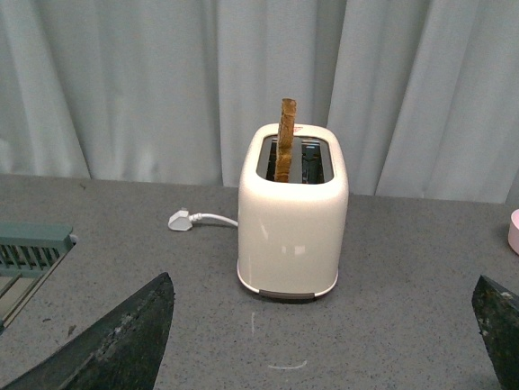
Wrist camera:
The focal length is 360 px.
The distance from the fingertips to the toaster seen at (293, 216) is 28.8 centimeters.
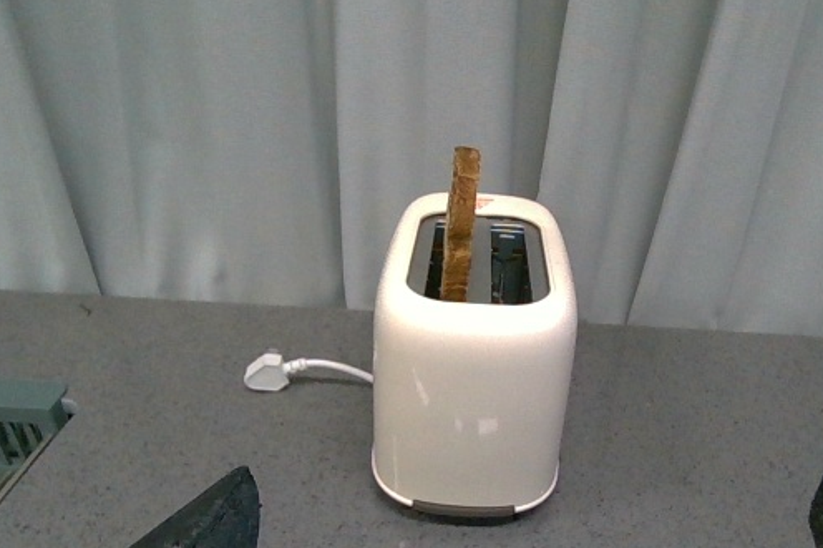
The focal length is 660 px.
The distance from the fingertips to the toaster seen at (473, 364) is 28.6 centimeters.
